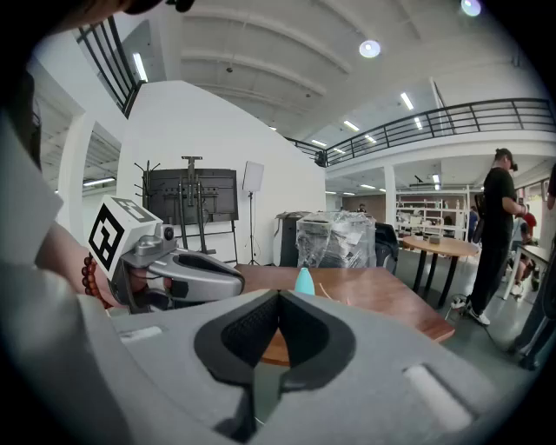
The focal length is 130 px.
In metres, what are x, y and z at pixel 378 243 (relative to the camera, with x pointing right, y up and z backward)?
(1.183, -0.247, -1.350)

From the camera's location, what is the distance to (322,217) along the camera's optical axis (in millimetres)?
1008

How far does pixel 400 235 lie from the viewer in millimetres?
2855

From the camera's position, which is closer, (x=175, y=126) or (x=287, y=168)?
(x=175, y=126)

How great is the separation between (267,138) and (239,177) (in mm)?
903

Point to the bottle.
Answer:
(304, 282)

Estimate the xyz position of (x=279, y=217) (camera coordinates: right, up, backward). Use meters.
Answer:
(-0.004, 0.078, -1.870)

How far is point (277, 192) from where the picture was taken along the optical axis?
6.983ft

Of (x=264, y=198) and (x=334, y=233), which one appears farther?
(x=264, y=198)

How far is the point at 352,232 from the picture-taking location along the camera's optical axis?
86.7cm

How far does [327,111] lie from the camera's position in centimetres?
327.7

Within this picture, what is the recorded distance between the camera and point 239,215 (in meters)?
1.753

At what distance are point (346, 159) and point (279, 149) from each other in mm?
2922

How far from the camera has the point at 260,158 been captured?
1.905m

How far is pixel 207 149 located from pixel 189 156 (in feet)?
0.775

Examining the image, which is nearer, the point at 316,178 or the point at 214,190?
the point at 214,190

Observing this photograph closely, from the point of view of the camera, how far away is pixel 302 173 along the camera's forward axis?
8.228 feet

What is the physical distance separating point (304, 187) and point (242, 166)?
129.4 centimetres
